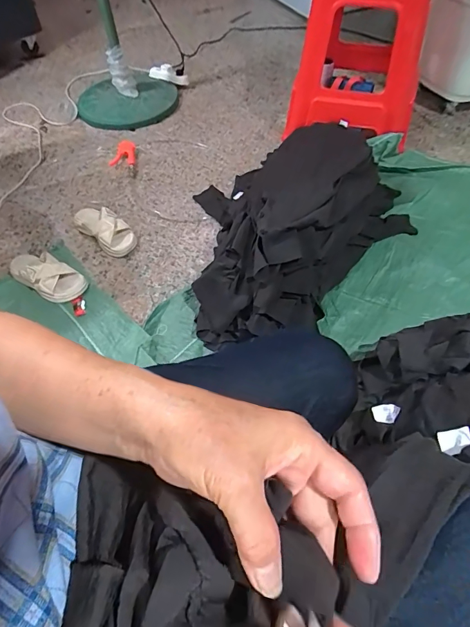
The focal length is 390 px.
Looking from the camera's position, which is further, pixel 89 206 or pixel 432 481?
pixel 89 206

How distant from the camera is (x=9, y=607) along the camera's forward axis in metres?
0.201

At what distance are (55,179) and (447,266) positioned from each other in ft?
4.061

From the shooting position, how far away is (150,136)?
4.834 feet

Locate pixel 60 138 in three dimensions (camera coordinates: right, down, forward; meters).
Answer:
(-0.659, -0.661, 1.485)

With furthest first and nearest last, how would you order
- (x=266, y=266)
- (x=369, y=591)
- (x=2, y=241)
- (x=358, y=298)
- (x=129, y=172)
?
(x=129, y=172) → (x=2, y=241) → (x=358, y=298) → (x=266, y=266) → (x=369, y=591)

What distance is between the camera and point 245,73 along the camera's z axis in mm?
1646

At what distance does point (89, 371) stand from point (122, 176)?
1.205 m

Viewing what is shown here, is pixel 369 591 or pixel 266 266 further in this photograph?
pixel 266 266

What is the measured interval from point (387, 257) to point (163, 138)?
0.913 metres

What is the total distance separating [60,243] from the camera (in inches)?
45.91

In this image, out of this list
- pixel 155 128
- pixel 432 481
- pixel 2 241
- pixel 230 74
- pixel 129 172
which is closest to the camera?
pixel 432 481

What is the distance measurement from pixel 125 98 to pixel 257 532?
66.56 inches

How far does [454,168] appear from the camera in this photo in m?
1.317

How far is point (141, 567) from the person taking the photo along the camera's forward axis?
0.226m

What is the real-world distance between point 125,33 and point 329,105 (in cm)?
159.4

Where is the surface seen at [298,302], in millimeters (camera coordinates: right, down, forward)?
(144, -26, 893)

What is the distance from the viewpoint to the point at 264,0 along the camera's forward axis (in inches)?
84.08

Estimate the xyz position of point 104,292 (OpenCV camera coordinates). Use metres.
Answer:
(-0.342, -0.055, 1.034)

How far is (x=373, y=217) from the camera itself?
1.059 m

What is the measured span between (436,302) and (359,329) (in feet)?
0.698

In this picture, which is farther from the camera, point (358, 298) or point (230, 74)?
point (230, 74)

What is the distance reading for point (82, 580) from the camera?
0.218 m
